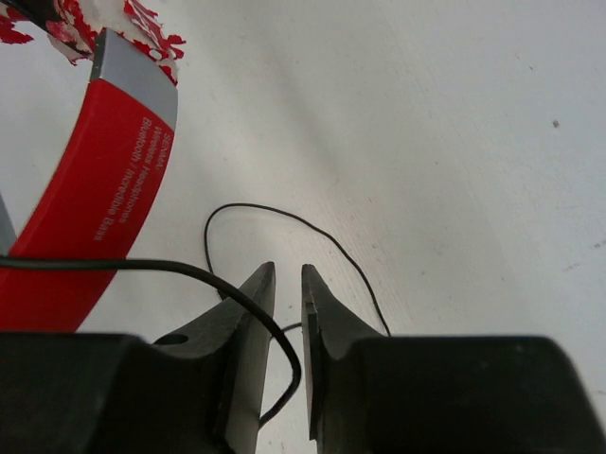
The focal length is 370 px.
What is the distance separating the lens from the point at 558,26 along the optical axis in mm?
335

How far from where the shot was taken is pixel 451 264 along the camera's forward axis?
319mm

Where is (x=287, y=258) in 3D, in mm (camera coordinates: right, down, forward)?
(-14, 22, 321)

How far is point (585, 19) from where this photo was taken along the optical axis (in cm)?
33.5

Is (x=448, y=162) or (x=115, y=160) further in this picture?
(x=448, y=162)

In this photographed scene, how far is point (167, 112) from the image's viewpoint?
9.8 cm

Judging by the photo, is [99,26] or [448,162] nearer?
[99,26]

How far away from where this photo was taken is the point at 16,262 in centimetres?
7.7

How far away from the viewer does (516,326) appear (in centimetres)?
31.4

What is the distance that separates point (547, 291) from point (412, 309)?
118mm

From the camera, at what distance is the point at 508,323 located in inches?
12.36

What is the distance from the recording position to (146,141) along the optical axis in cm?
9.2

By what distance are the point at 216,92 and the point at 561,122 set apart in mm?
311

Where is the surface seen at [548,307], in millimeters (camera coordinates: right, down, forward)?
(210, 65, 315)

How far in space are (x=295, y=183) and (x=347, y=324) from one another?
9.81 inches

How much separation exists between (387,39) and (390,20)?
0.062 feet

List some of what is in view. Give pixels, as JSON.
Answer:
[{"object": "cable", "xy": [288, 214]}]
